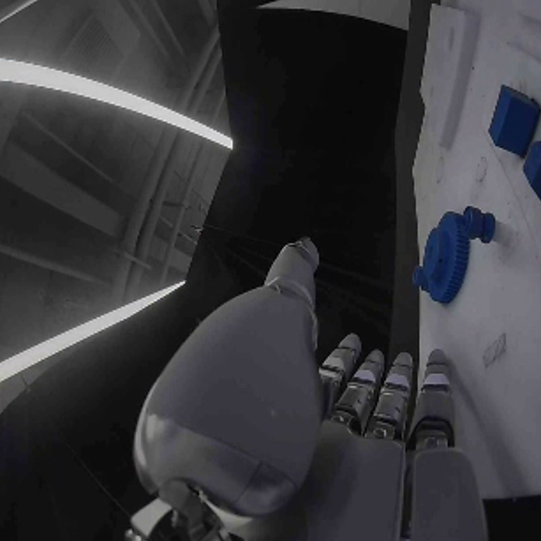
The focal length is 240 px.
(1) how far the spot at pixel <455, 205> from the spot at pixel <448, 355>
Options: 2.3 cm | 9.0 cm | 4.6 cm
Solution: 9.0 cm
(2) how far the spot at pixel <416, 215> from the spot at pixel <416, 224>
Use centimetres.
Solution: 0.9 cm
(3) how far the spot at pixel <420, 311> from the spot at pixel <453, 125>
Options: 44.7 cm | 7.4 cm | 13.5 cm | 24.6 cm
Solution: 13.5 cm
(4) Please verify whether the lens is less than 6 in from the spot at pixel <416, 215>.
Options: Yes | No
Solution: No
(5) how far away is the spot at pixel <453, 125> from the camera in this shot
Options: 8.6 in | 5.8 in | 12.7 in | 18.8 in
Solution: 5.8 in
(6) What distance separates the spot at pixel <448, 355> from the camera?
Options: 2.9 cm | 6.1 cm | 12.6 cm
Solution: 12.6 cm
